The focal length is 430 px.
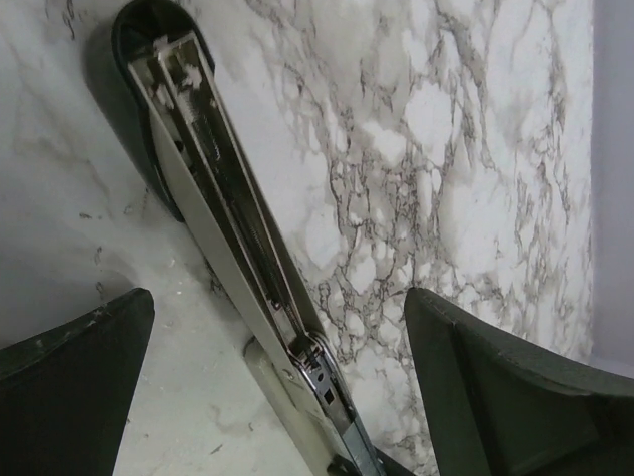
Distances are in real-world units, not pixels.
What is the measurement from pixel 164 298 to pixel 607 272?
755 mm

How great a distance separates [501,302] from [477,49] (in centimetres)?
24.8

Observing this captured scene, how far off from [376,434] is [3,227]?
27.3 centimetres

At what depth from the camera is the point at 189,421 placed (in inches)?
7.20

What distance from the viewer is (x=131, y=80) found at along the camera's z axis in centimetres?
11.8

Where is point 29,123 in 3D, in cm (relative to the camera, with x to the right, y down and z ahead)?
(-7.9, -3.1, 11.6)

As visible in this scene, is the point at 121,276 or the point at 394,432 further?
the point at 394,432

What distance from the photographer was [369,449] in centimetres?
23.2

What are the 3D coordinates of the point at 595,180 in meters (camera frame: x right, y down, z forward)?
(0.359, -0.074, 0.570)

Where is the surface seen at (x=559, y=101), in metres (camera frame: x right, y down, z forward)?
(0.220, -0.124, 0.401)

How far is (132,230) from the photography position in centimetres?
14.4

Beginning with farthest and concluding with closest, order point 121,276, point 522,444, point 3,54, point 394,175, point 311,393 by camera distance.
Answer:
1. point 394,175
2. point 311,393
3. point 121,276
4. point 3,54
5. point 522,444

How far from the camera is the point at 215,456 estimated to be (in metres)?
0.199

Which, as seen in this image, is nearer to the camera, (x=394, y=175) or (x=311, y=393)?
(x=311, y=393)

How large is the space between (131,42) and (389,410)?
0.283 m

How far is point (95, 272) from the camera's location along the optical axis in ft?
0.455

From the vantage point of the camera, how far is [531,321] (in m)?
0.520

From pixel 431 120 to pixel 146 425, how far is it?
0.216 metres

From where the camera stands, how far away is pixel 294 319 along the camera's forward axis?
6.68 inches

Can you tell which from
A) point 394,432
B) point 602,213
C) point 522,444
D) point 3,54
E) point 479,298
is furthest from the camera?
point 602,213

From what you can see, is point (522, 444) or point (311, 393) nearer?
point (522, 444)

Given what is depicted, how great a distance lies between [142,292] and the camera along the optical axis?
0.453ft

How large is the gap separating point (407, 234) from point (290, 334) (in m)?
0.125
